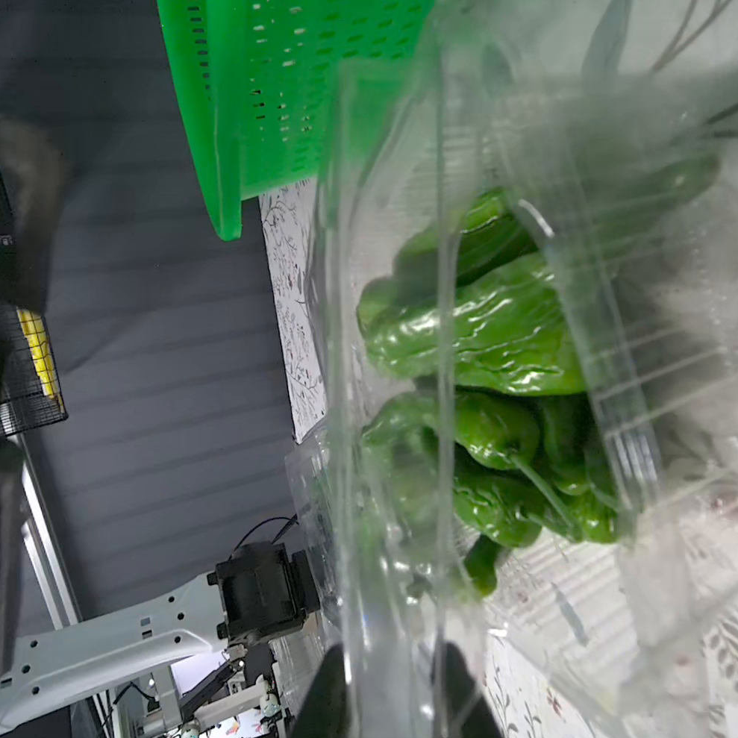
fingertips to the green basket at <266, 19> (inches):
7
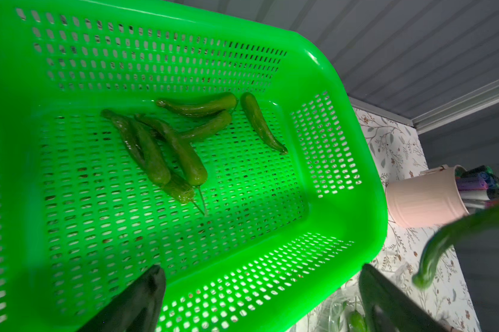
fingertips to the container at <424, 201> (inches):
15
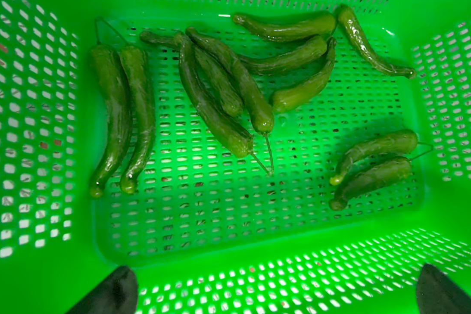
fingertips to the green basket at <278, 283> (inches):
4
